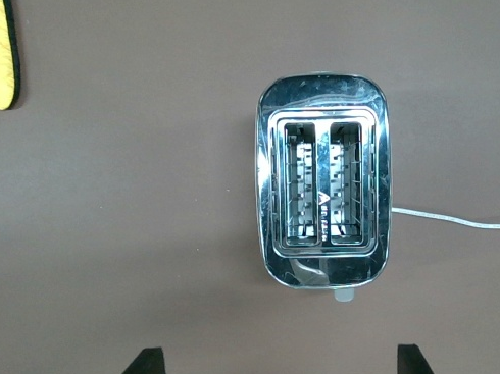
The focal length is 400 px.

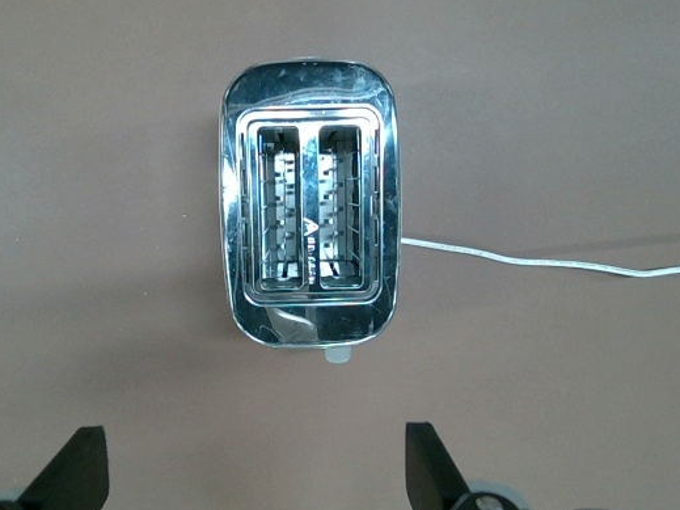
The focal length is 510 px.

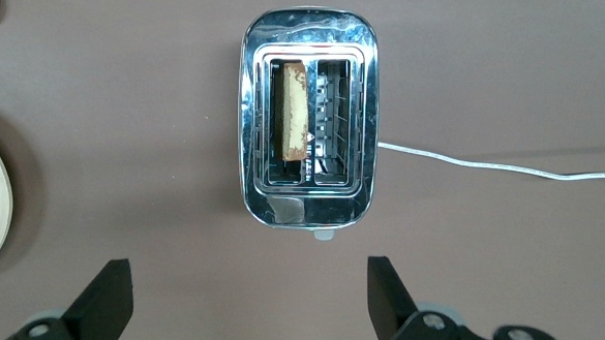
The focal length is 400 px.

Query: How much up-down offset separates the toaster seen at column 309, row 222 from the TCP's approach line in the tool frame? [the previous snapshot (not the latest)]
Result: Up 2.0in
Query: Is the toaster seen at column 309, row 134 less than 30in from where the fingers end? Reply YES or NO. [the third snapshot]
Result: YES
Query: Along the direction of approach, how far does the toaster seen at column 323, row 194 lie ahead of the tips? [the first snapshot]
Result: 11.6in
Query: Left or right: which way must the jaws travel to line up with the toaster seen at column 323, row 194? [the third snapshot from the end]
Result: Right
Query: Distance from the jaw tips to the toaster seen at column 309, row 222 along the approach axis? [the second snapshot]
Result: 11.0in
